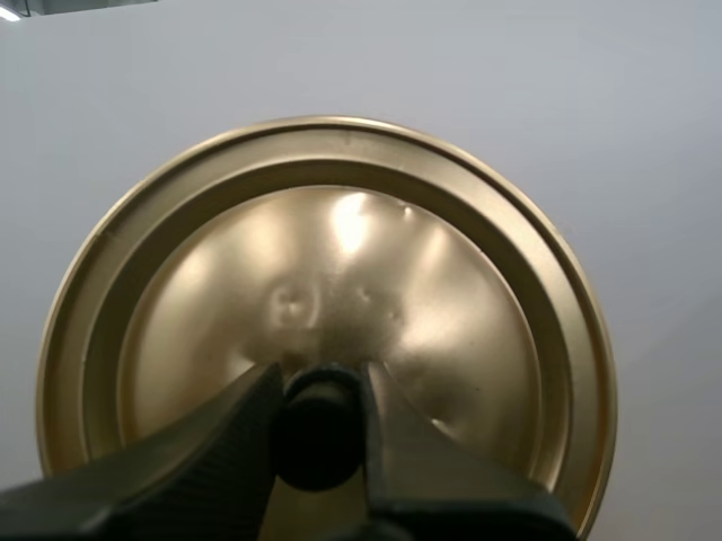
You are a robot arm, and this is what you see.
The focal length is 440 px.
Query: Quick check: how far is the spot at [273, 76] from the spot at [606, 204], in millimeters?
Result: 386 mm.
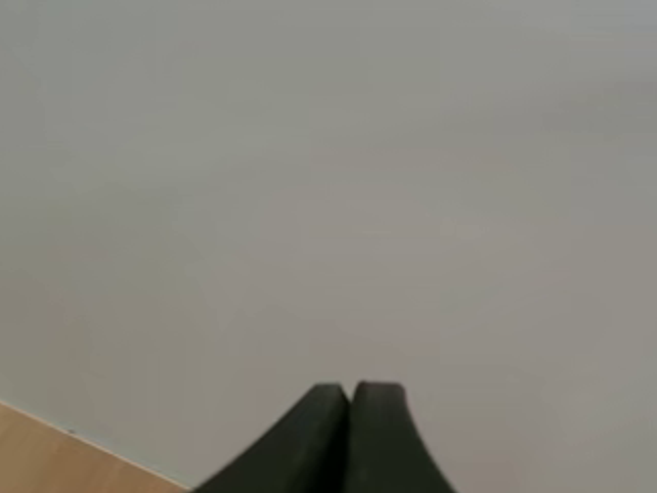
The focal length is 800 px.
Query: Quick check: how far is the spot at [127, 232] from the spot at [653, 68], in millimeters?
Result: 217 mm.
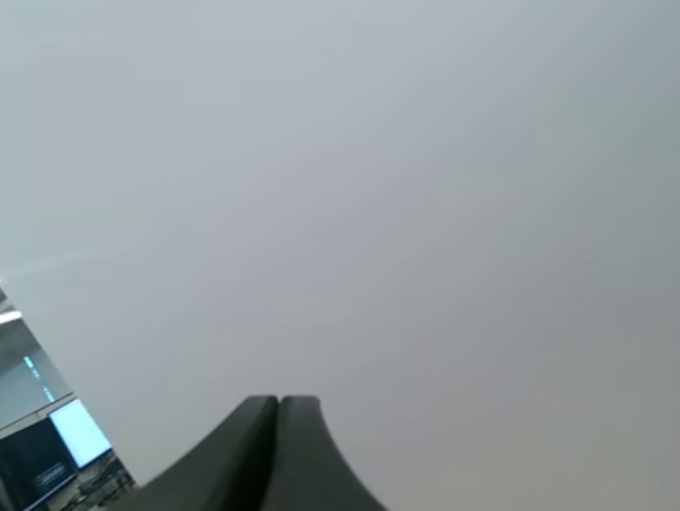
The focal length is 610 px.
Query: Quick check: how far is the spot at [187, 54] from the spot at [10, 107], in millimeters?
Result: 196 mm.
